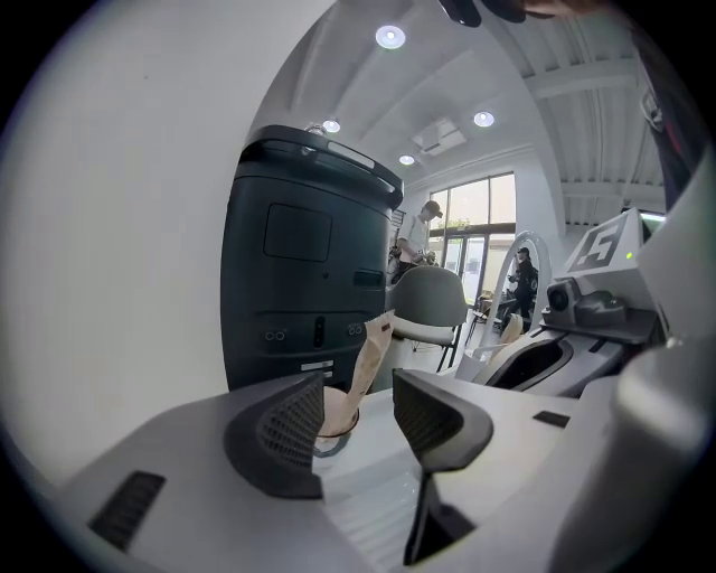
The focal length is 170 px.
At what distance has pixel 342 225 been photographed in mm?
428

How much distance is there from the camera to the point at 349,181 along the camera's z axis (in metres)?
0.409

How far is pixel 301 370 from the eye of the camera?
42.7cm

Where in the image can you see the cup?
(336, 420)

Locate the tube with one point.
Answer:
[368,355]

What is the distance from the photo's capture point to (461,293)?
2.379 feet

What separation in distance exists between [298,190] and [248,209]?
4.74 inches

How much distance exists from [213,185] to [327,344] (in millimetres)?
432

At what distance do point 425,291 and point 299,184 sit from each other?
648 millimetres

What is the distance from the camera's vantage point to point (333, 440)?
0.452 feet

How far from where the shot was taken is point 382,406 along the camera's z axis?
26.6cm

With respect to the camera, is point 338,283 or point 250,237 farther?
point 338,283

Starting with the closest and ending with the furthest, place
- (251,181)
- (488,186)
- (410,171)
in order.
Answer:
(251,181), (488,186), (410,171)

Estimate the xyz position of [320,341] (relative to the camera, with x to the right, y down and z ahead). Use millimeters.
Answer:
(-102, 147, 448)

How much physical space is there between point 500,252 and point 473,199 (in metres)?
1.966

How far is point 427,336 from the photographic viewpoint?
89.7 cm

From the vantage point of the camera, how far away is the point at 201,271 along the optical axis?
0.127 metres

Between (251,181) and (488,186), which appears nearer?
(251,181)

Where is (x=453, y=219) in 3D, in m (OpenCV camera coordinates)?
(3.372, -2.419, 5.258)
